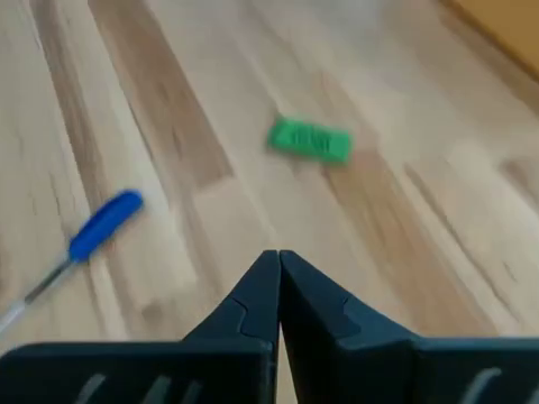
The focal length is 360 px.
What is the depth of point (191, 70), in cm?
25.6
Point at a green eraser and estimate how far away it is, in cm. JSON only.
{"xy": [321, 141], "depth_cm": 21.9}
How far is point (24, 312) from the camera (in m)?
0.195
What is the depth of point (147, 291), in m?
0.195
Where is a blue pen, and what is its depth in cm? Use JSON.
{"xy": [124, 205], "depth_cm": 20.6}
